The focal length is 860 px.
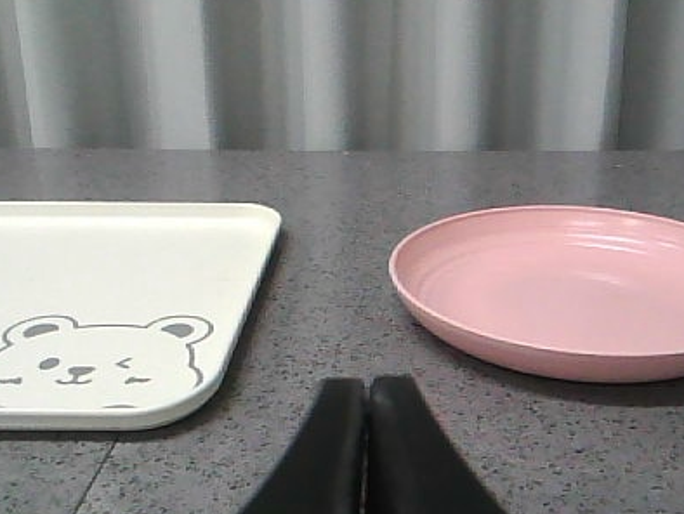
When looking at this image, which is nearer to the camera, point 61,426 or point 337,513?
point 337,513

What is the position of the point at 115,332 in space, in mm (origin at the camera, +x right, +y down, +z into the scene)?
(-115, 38, 444)

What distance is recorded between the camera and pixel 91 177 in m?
0.73

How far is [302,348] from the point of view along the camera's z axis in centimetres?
43.2

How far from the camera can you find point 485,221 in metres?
0.53

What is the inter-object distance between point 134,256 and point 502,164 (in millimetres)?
348

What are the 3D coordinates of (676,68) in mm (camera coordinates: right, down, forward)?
(313, -177, 796)

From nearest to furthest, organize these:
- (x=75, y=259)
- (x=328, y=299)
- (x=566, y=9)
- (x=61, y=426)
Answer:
1. (x=61, y=426)
2. (x=328, y=299)
3. (x=75, y=259)
4. (x=566, y=9)

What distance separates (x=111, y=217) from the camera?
60.3 centimetres

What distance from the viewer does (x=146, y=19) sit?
790 millimetres

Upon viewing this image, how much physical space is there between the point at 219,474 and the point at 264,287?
0.589ft

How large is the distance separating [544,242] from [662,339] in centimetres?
12.1

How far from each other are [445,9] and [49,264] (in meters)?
0.42

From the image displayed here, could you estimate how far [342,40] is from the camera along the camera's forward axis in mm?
776

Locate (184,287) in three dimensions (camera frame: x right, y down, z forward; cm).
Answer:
(-8.9, 1.7, 49.4)

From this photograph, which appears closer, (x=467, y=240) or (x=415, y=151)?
(x=467, y=240)

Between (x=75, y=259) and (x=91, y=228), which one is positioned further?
(x=91, y=228)

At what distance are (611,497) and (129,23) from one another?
25.35 inches

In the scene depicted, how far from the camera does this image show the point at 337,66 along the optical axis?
0.78m

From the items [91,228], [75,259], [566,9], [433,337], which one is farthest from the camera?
[566,9]

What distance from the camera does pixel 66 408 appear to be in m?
0.38

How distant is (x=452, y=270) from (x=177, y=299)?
6.10 inches

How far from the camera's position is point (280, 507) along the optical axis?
3.29 inches
